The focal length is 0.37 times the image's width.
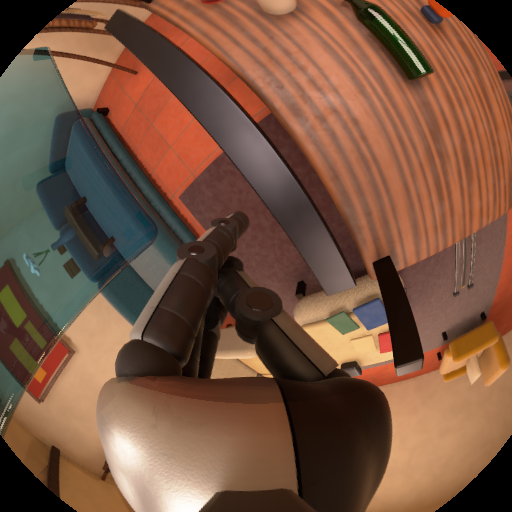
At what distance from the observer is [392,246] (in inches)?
15.21

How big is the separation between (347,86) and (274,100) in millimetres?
153

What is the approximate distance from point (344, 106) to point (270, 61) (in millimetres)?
177

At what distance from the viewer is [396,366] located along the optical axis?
20.6 centimetres

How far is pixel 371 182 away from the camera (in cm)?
32.6

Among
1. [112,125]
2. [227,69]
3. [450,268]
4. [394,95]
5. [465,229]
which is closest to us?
[394,95]

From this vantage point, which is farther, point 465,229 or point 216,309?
point 465,229

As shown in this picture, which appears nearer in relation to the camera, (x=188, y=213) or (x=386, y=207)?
(x=386, y=207)

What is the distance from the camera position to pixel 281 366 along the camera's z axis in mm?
61

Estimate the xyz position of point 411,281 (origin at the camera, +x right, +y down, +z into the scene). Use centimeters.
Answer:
(132.9, 21.8, 121.3)

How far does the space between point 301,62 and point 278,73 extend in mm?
54

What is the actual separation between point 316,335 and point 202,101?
4.526ft

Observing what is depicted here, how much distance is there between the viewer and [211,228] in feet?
0.323

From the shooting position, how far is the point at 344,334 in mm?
1094

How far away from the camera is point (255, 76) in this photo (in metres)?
0.261

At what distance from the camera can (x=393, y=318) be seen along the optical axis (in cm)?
27.7

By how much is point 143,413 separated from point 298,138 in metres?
0.419

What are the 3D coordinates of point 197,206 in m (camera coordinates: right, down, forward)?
(-0.468, -0.396, 1.421)

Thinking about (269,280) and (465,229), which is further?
(269,280)

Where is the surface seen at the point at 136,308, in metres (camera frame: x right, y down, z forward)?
(-1.126, 0.495, 1.478)

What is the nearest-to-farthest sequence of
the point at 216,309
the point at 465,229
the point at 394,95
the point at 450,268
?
the point at 216,309 < the point at 394,95 < the point at 465,229 < the point at 450,268

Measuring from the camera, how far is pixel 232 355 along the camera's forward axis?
1.666 m

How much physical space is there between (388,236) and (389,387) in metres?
4.062
